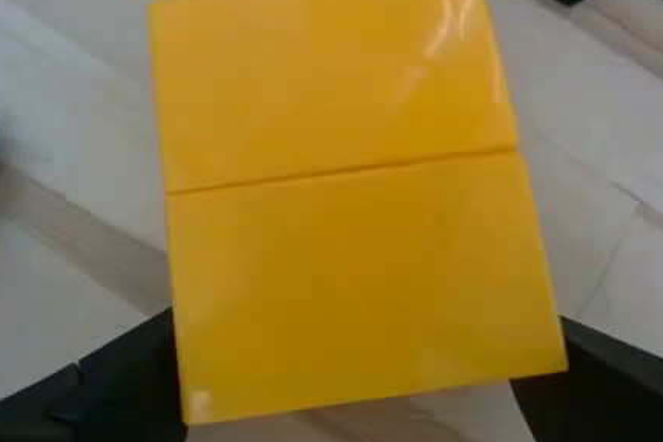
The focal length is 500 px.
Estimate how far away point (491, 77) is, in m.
0.087
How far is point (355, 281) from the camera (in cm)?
8.1
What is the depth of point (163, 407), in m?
0.081
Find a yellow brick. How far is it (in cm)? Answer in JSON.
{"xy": [350, 203], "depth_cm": 8.3}
